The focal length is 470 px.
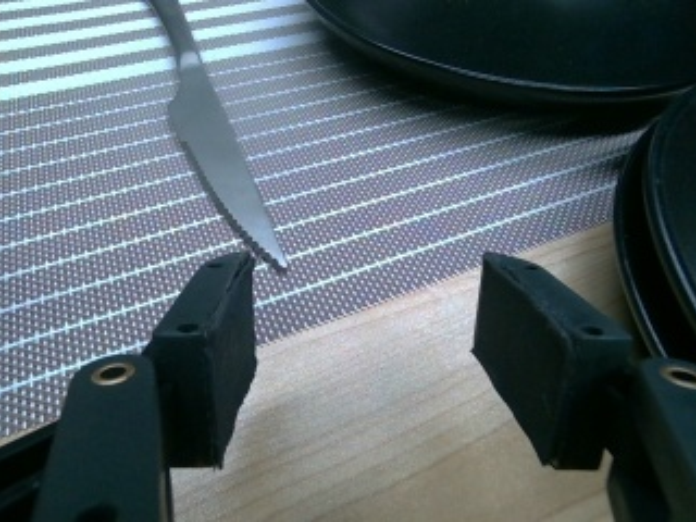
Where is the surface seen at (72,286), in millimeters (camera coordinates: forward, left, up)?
(134, 81, -7)

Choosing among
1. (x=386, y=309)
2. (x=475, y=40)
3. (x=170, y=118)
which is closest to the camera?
(x=386, y=309)

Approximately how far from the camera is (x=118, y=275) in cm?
13.8

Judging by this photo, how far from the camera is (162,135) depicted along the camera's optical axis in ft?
0.591

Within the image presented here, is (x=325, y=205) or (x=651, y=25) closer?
(x=325, y=205)

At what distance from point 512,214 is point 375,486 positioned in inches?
4.04

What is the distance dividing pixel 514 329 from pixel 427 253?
2.70 inches

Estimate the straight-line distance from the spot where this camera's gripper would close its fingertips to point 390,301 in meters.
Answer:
0.027

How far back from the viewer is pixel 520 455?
0.376ft

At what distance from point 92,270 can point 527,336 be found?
12.2 centimetres

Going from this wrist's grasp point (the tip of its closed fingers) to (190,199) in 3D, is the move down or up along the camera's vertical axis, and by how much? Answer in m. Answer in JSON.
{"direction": "up", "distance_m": 0.029}

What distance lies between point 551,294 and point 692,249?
6.3 cm

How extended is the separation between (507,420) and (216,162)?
0.127 meters

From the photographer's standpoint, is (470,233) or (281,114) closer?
(470,233)

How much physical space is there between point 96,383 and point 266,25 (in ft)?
0.754

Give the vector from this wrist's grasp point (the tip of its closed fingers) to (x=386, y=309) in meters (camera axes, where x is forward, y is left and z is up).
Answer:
(0.024, -0.008, -0.006)

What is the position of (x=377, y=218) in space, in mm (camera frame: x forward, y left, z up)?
(160, -10, 14)

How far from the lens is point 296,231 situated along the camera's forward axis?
0.504 ft

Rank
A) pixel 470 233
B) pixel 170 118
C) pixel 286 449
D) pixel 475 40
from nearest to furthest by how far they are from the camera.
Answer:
pixel 286 449 < pixel 470 233 < pixel 170 118 < pixel 475 40

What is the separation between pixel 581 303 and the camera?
7.9cm

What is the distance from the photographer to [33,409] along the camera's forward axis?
0.111 meters

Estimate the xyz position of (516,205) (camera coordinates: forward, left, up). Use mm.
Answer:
(169, -59, 19)

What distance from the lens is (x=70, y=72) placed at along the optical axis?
20.5 centimetres

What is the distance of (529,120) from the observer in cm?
20.3

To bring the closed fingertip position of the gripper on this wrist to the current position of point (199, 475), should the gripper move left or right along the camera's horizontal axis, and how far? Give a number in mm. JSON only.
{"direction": "left", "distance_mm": 37}

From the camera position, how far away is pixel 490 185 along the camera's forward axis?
0.573 ft

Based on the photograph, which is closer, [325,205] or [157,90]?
[325,205]
